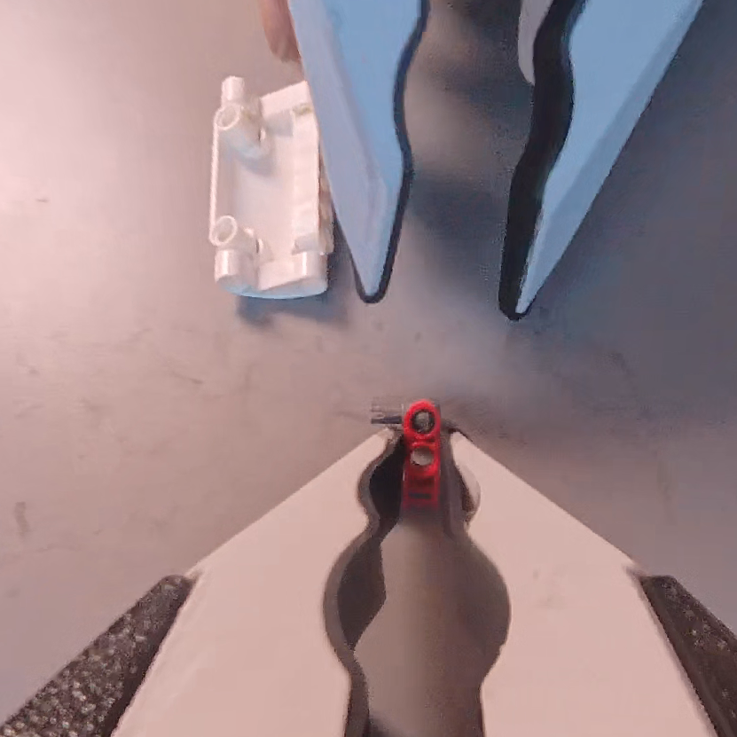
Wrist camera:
From the lens, point (x=387, y=435) is about 141 millimetres away.
Out of point (x=293, y=650) and point (x=615, y=304), closest to the camera is point (x=293, y=650).
The 3D distance between point (x=103, y=55) and point (x=387, y=435) comes to 139 millimetres.
A string stretched from point (x=293, y=650) to point (x=709, y=217) would measure 162 millimetres.
